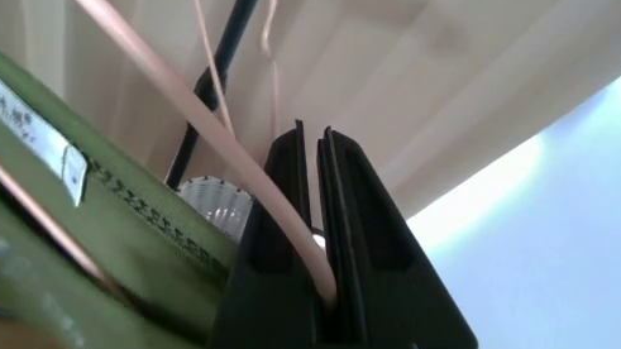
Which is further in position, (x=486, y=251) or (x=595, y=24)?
(x=486, y=251)

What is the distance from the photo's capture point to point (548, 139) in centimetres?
85.0

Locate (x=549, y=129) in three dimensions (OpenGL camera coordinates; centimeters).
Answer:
(48.1, 9.1, -84.9)

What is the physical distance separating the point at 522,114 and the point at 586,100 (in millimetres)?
108

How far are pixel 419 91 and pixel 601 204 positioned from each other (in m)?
0.386

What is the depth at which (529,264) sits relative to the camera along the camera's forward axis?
87.1 cm

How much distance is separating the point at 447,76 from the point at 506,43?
11.5cm

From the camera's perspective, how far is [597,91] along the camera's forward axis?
2.544 feet

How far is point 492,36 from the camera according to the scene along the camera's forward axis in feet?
2.401

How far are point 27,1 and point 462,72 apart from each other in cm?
78.9

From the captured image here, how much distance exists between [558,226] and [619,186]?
0.128m

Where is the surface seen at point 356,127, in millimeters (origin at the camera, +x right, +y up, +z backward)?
(101, 107, -920)

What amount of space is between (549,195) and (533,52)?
0.290 metres

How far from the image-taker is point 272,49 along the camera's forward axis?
2.351ft

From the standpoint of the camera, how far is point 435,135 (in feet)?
3.105

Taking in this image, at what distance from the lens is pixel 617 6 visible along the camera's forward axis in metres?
0.649

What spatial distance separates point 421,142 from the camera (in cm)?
96.1

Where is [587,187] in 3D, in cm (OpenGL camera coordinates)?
(51.6, -2.4, -79.3)

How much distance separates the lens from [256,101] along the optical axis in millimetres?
837
